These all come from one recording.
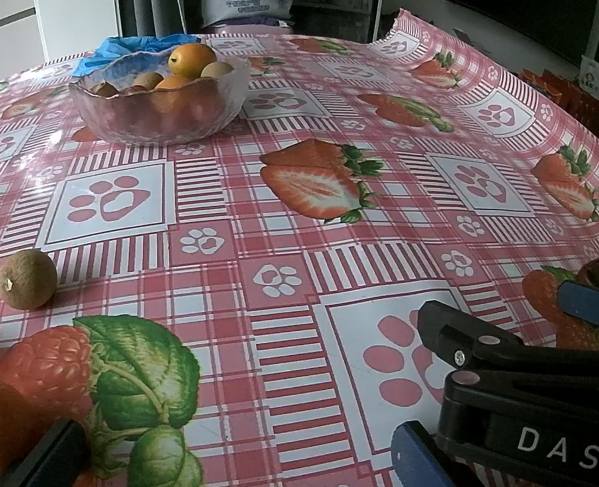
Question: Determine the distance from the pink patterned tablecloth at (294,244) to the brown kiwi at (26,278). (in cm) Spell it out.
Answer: Twelve centimetres.

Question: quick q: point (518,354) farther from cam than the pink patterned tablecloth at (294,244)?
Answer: No.

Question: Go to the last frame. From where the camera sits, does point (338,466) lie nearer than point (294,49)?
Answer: Yes.

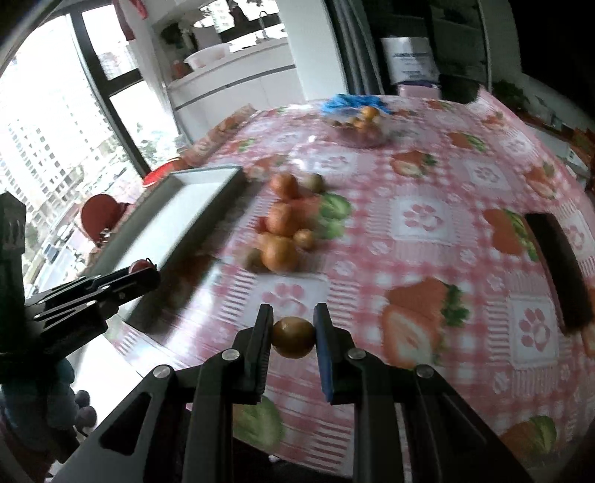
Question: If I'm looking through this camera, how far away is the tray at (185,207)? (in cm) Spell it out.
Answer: Thirty-eight centimetres.

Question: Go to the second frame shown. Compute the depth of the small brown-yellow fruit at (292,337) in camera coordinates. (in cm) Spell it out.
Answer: Ten centimetres.

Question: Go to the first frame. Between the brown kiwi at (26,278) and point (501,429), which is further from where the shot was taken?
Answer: The brown kiwi at (26,278).

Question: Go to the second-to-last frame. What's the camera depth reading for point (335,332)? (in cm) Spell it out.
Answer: Fourteen centimetres.

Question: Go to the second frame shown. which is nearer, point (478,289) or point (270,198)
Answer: Point (478,289).

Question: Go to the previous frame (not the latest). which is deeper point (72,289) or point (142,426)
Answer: Point (72,289).

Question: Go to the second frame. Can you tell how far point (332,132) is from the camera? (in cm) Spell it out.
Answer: Thirty-five centimetres.

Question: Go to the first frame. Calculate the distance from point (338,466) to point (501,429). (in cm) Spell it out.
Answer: Six centimetres.

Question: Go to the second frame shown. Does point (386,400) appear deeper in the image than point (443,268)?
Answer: No.

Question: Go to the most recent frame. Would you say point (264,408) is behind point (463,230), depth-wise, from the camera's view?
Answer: No.

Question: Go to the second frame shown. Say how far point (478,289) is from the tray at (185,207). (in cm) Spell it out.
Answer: Forty-four centimetres.

